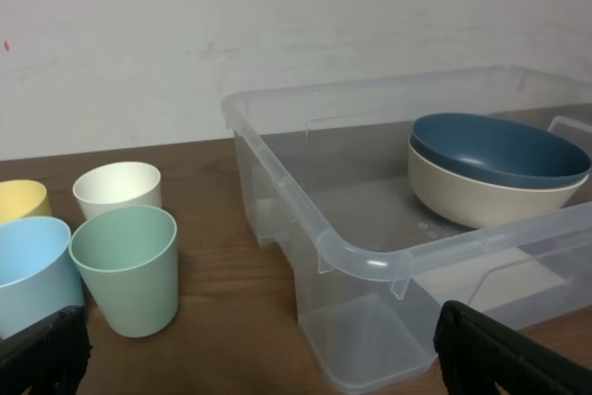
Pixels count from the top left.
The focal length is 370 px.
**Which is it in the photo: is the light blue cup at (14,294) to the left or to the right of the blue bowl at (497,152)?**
left

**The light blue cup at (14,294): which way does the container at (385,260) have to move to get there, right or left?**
left

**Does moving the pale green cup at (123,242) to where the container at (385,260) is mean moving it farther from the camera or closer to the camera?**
closer

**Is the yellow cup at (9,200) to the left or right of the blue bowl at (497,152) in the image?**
left

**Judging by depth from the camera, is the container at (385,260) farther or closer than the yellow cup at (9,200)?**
closer

